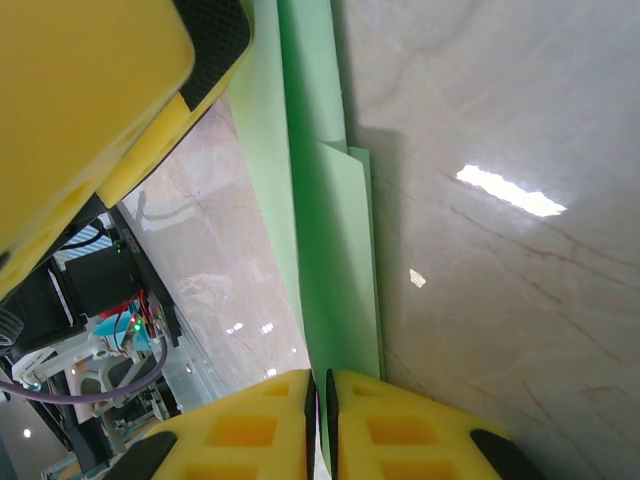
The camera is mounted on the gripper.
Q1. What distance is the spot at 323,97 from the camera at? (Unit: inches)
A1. 2.6 in.

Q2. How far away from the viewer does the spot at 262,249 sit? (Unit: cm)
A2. 12.0 cm.

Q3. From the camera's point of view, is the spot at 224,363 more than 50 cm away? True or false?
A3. False.

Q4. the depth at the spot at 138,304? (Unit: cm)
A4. 42.2 cm.

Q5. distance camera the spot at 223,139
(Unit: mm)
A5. 114 mm.

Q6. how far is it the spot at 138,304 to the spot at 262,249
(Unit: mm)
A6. 355 mm.

